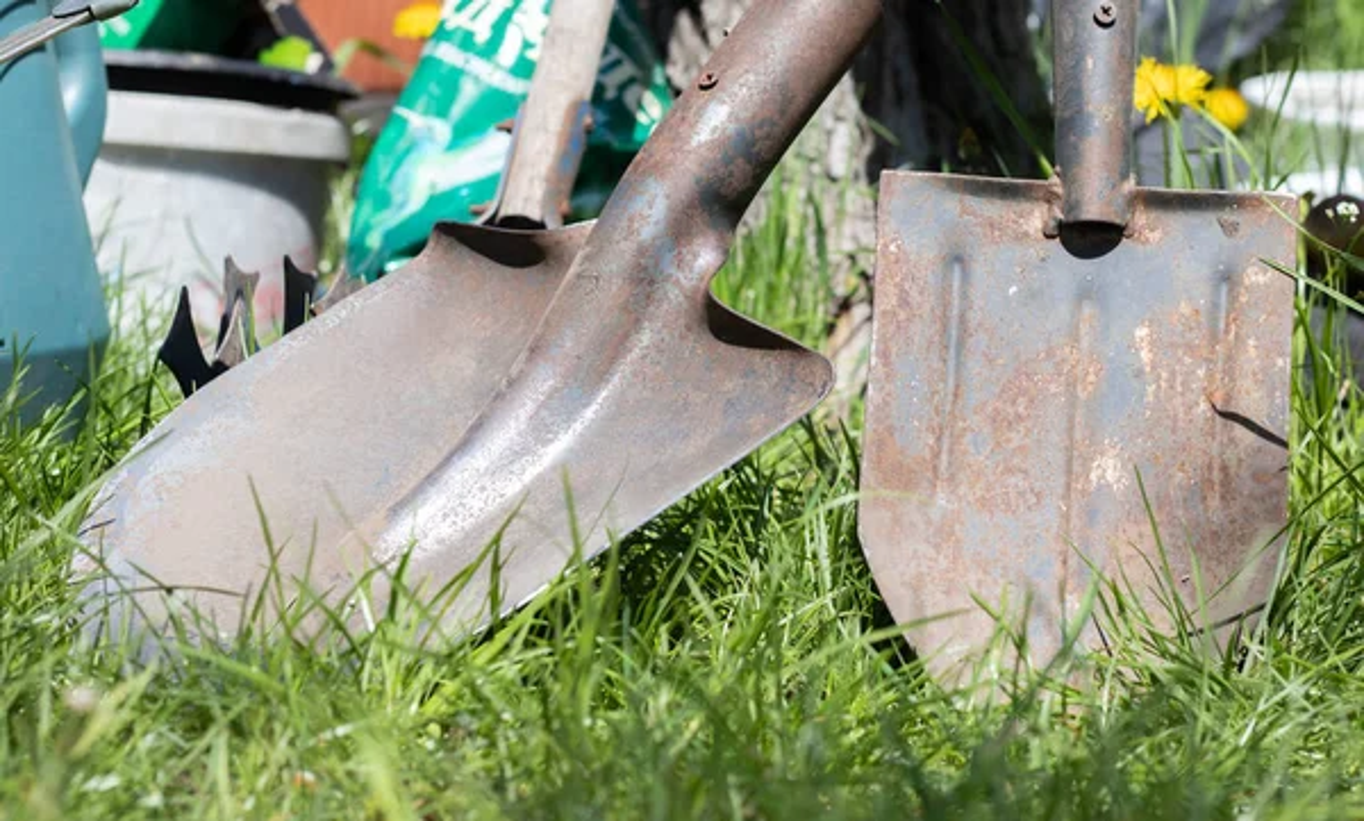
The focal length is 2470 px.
the shiny metal shovel blade seen at (414,417) estimated length: 37cm
distance from the shiny metal shovel blade seen at (414,417) to the metal tine seen at (187,351): 16cm
more remote of the shiny metal shovel blade seen at (414,417) and the white bucket seen at (210,198): the white bucket
